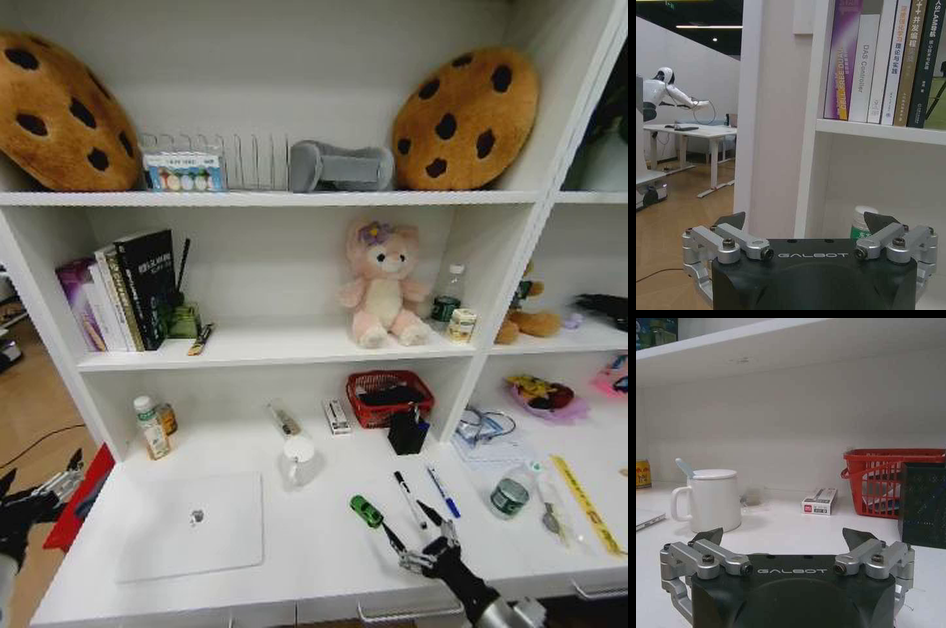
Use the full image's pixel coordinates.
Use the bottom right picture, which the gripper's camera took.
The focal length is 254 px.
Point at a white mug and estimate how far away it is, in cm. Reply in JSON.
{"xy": [711, 498], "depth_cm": 40.2}
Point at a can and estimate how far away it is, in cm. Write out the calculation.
Pixel: (639, 474)
Edges: (637, 460), (639, 487)
Span in pixels = √((639 - 637)² + (487 - 460)²) = 27 px
Real span ≈ 8.4 cm
Distance from the camera = focal length · real span / span in pixels = 254 · 8.4 / 27 = 79.0 cm
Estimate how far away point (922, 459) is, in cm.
40.0
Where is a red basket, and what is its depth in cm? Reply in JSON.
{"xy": [877, 457], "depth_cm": 43.2}
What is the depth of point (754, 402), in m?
0.714
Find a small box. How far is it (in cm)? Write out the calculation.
Pixel: (819, 501)
Edges: (803, 499), (832, 502)
Span in pixels = √((832 - 803)² + (502 - 499)²) = 29 px
Real span ≈ 5.8 cm
Distance from the camera = focal length · real span / span in pixels = 254 · 5.8 / 29 = 50.8 cm
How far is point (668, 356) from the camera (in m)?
0.538
